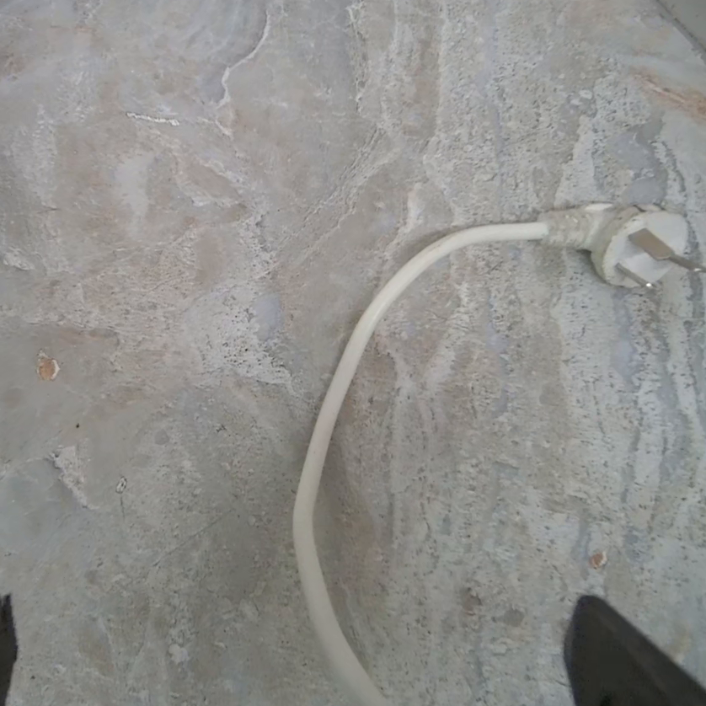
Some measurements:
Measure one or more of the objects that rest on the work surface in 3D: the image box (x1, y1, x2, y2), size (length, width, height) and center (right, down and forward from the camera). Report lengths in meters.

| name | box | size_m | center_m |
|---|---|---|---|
| white power plug | [541, 203, 706, 290] | [0.054, 0.024, 0.030] | [0.100, -0.041, 0.234] |

